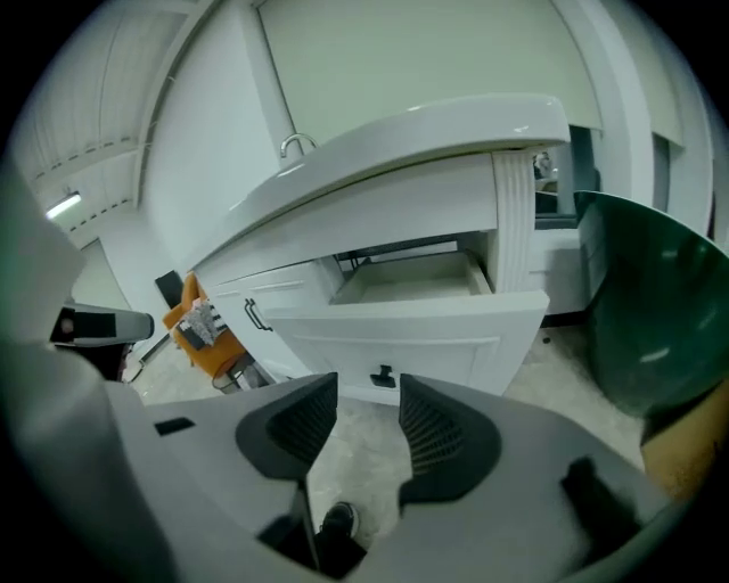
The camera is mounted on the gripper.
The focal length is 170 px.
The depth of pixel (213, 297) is 556 mm.
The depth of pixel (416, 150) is 134 mm.
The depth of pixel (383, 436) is 538 mm.
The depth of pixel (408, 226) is 214 mm.
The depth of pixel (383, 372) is 199 mm.
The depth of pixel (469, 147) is 124 mm.
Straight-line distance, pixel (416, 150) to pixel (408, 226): 93 mm.
